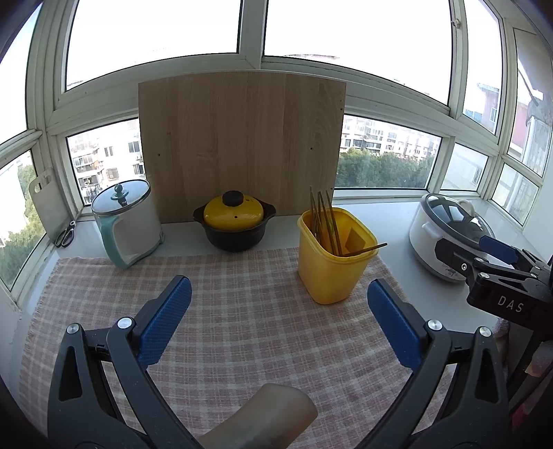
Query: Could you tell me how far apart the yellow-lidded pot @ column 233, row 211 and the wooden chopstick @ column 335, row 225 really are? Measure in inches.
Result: 8.7
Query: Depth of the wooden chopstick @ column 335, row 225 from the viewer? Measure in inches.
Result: 16.3
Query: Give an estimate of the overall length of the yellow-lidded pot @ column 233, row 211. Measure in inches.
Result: 5.5
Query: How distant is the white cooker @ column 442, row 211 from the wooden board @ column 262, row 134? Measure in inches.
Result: 22.5
